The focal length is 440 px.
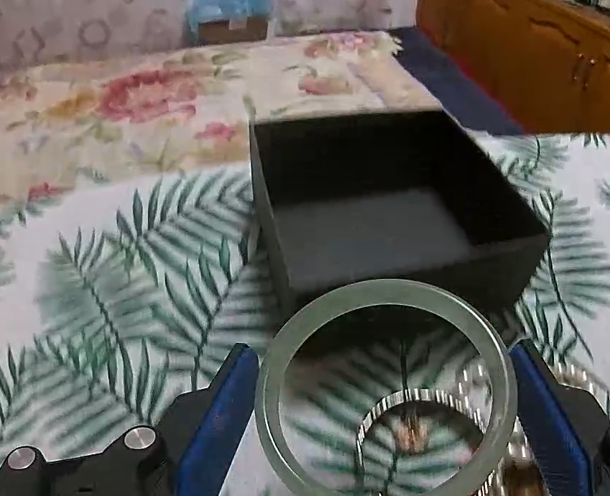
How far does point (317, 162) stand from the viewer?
272 mm

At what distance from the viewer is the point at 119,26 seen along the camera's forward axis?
5.578 ft

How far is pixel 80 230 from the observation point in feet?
0.879

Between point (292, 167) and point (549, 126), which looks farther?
point (549, 126)

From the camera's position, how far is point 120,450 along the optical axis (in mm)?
72

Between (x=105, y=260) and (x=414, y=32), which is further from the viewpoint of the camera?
(x=414, y=32)

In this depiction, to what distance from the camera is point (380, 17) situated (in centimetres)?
199.3

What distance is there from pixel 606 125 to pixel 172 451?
152.8 cm

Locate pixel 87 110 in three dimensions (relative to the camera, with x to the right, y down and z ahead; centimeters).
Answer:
(-56.2, -33.3, 98.2)

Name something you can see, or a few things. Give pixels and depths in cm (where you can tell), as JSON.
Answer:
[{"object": "leaf-print cloth", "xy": [98, 286], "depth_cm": 23.7}, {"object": "open black box", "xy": [350, 153], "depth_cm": 27.4}, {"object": "floral bed cover", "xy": [156, 99], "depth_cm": 101.3}, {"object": "silver bangle", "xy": [422, 397]}, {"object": "pale green jade bangle", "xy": [386, 297]}]

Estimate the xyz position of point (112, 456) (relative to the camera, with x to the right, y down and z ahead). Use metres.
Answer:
(-0.037, 0.038, 0.070)

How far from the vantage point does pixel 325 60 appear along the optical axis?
1.192 m

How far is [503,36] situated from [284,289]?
177.1cm

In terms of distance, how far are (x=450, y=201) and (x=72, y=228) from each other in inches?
9.96

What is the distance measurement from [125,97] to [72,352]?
0.993m

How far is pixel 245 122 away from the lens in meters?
0.932

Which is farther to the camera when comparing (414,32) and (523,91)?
(523,91)

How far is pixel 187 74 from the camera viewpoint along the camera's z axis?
1111 millimetres
